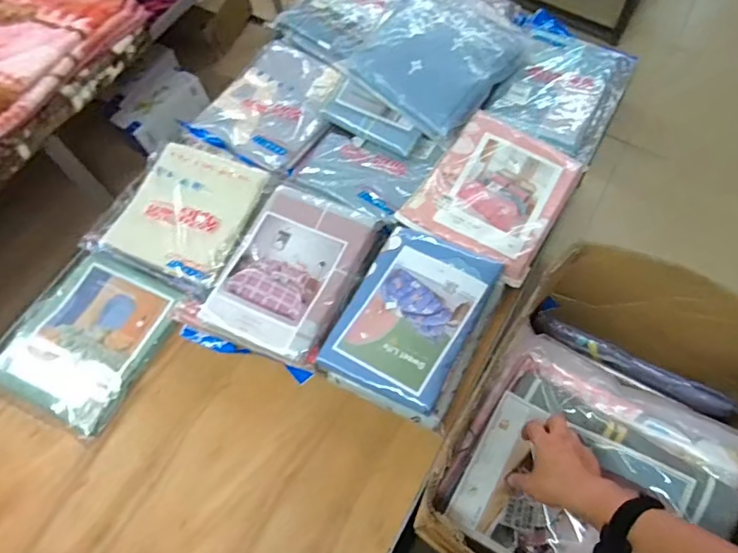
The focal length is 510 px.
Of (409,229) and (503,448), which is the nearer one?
(503,448)

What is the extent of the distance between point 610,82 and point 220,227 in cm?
100.6

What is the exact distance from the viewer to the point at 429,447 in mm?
951

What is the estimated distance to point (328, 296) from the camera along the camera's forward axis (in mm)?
1049

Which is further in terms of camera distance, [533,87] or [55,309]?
[533,87]

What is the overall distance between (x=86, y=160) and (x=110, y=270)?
0.51m

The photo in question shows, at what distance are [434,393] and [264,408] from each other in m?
0.36

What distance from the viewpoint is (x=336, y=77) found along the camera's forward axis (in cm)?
133.4

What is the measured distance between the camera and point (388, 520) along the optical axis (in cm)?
93.8

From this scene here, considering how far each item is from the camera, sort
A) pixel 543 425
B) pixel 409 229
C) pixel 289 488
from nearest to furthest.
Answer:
pixel 543 425
pixel 289 488
pixel 409 229

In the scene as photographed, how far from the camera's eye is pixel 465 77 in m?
1.24

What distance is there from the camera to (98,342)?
1.10 metres

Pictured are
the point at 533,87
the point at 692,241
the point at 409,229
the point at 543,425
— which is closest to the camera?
the point at 543,425

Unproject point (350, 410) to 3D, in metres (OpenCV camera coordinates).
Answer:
(-0.035, 0.276, 1.030)

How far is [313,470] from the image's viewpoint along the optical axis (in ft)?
3.30

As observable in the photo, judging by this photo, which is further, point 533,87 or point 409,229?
point 533,87

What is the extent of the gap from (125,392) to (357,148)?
2.373 feet

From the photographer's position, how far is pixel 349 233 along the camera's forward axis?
43.99 inches

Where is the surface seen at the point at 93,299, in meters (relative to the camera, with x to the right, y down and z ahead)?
(-0.578, 0.055, 1.141)

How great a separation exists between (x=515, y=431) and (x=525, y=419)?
0.078 ft

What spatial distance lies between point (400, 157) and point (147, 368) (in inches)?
28.56

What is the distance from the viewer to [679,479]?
24.27 inches

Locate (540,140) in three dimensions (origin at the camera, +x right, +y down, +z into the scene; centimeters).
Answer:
(41.1, -31.9, 121.1)
